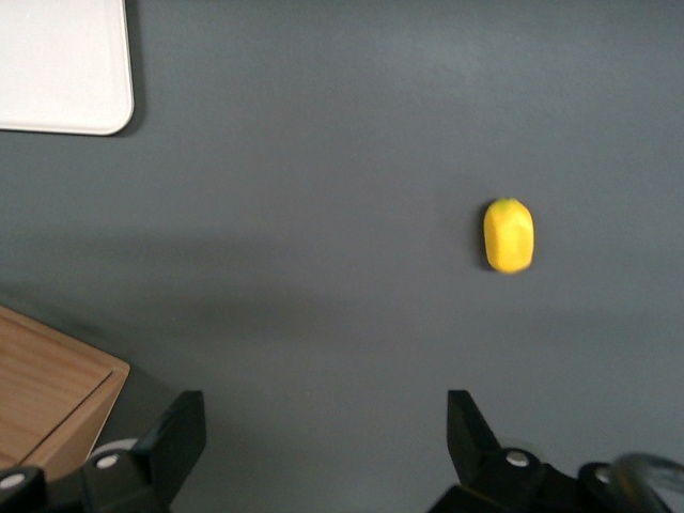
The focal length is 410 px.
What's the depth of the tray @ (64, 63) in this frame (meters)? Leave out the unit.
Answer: 0.402
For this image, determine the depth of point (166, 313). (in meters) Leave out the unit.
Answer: 0.485
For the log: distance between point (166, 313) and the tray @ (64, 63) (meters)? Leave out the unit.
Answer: 0.279
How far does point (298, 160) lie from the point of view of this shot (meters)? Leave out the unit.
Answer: 0.438
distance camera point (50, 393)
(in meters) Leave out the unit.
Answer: 0.410
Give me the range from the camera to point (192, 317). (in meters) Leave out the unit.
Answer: 0.488
